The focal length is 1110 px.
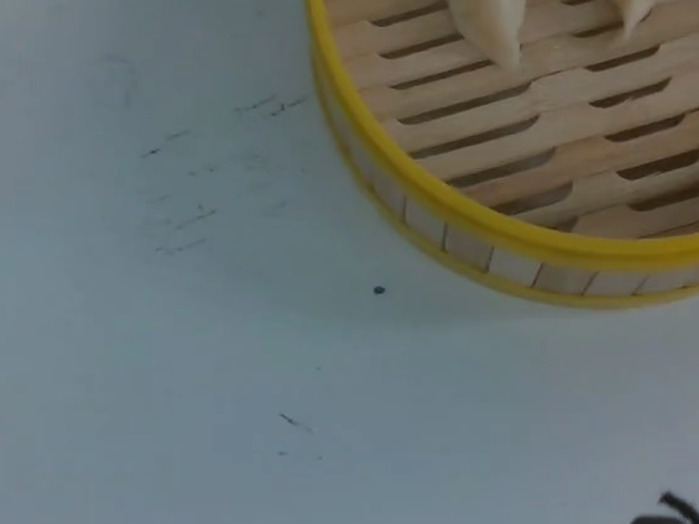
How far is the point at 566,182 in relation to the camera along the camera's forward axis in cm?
40.7

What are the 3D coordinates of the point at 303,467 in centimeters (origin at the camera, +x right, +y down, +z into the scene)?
(-1.7, 7.7, 41.5)

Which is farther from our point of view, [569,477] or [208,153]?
[208,153]

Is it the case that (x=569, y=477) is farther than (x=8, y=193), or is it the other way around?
(x=8, y=193)

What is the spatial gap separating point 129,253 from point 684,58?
8.79 inches

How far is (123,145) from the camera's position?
1.494 ft

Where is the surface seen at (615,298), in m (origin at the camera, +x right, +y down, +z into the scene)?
(0.097, 0.013, 0.411)

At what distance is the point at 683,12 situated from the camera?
1.406ft

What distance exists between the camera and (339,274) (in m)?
0.44

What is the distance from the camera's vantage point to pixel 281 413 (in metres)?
0.42

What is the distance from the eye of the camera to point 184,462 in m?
0.42

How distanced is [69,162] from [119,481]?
0.435ft

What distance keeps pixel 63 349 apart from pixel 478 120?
0.18 m

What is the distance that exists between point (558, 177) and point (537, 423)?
0.298 ft

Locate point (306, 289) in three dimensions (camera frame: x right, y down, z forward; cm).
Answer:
(-1.7, 1.1, 43.5)

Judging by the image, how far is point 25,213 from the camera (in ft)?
1.47

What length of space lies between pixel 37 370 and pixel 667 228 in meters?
0.24

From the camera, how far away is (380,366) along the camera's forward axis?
42.5 cm

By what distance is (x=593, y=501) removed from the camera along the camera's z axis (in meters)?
0.41

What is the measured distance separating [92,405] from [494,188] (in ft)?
0.57
